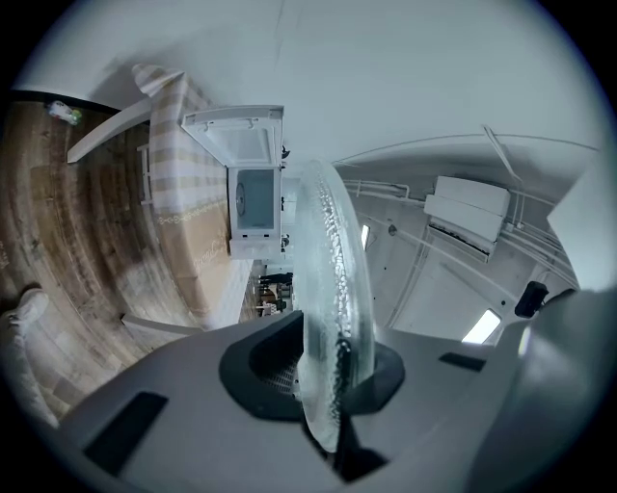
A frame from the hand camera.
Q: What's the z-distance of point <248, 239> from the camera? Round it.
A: 25 in.
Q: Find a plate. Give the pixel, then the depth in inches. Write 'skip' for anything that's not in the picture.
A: <334, 290>, 3 in
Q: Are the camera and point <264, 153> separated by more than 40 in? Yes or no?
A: No.
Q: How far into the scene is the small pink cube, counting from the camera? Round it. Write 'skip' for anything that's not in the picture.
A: skip
